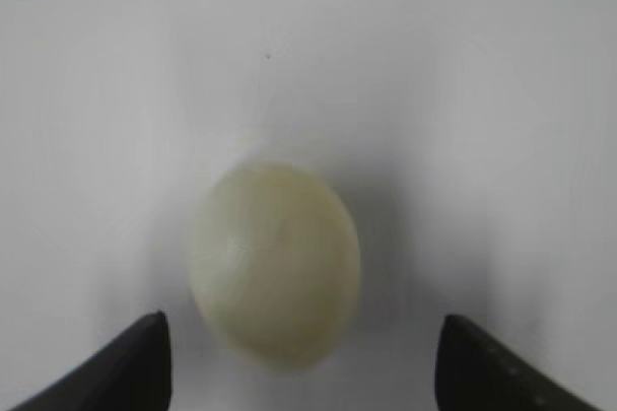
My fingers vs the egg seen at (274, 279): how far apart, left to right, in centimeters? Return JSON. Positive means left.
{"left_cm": 0.7}
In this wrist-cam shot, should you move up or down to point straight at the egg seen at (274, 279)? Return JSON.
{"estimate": "up"}
